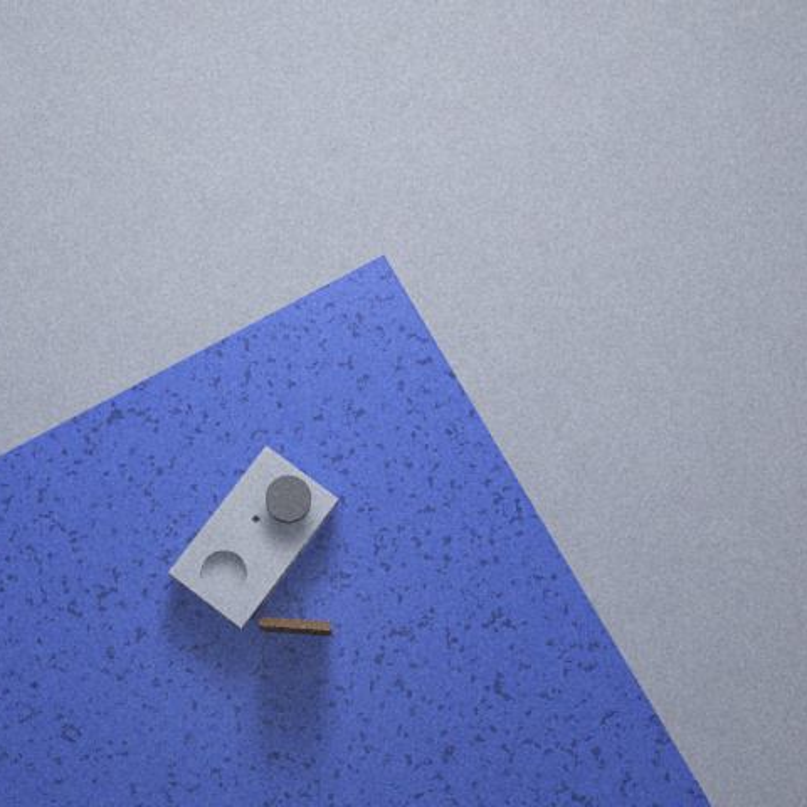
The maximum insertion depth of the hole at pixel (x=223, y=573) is 0.008 meters.
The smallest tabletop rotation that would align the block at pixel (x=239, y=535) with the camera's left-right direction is 54 deg.
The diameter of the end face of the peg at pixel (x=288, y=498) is 0.036 meters.
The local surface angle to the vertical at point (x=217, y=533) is 90 deg.
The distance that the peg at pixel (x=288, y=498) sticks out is 0.014 meters.
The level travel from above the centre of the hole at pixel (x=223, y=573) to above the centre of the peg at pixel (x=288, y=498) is 0.075 meters.
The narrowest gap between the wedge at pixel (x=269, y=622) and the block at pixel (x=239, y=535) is 0.005 meters.
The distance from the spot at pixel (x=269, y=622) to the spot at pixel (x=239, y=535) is 0.072 meters.
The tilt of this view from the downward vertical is 14 deg.
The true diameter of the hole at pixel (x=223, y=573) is 0.036 meters.
